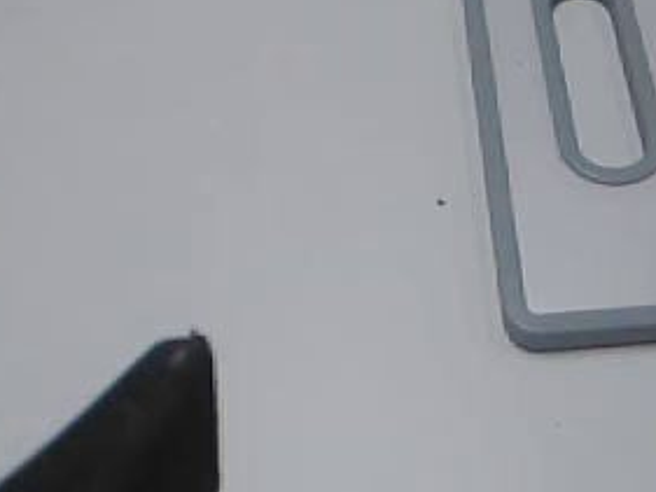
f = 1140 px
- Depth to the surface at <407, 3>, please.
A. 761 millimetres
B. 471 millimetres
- B.
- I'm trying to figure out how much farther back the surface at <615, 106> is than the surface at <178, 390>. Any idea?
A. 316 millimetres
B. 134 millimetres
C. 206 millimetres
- A.
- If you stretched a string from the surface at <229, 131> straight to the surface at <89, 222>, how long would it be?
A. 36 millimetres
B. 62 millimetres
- B.
